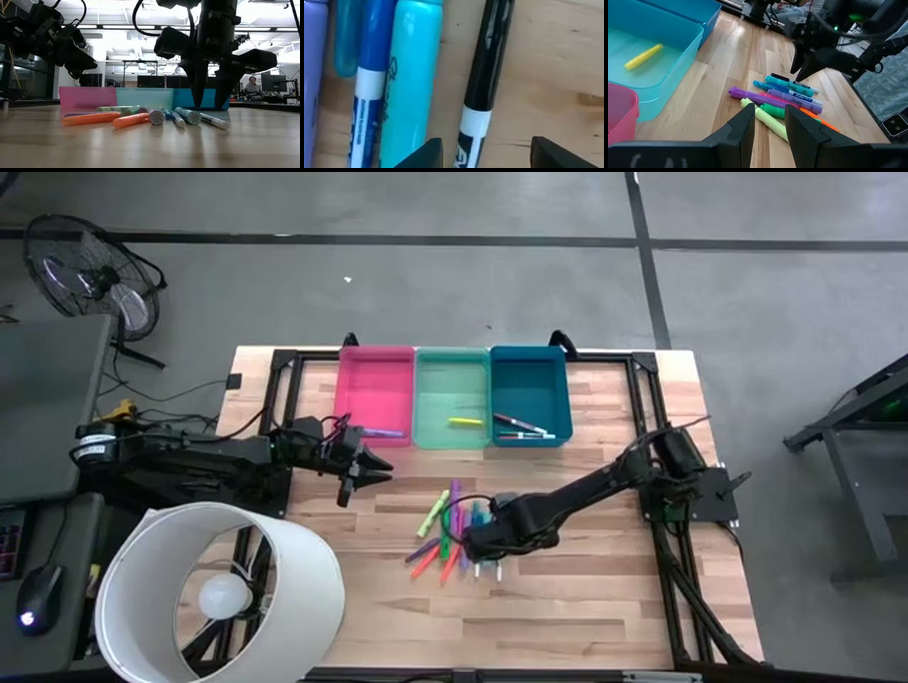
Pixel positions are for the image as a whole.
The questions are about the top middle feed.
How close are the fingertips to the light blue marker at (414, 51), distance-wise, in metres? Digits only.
0.04
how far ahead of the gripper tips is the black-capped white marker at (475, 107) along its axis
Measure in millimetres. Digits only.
12
